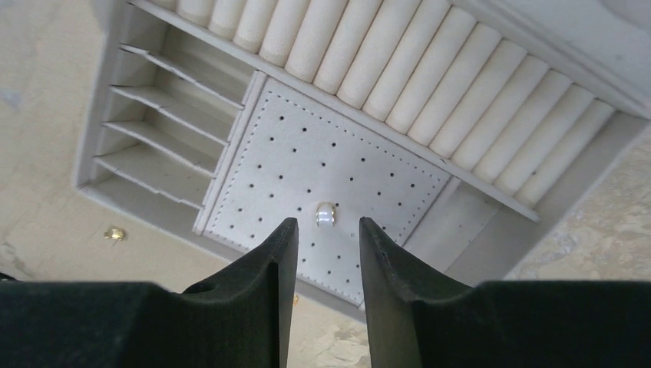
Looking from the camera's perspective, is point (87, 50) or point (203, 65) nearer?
point (203, 65)

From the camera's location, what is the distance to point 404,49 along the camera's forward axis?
0.495ft

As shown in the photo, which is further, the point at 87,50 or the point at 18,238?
the point at 18,238

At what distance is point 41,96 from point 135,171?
13.4cm

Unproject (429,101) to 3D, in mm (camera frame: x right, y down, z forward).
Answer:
(47, -42, 160)

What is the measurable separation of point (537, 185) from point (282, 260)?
5.62 inches

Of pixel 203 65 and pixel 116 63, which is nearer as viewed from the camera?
pixel 116 63

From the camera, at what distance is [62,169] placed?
263mm

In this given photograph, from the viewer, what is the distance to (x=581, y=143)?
0.526ft

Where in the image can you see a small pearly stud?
(325,214)

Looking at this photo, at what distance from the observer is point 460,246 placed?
21.8 centimetres

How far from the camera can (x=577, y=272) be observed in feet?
0.884

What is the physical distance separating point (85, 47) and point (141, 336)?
266 millimetres

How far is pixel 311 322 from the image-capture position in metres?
0.311

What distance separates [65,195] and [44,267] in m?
0.090

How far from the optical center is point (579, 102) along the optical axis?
154 mm

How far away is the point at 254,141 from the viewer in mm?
165

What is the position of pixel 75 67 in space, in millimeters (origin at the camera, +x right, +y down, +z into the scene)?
(-179, -85, 230)
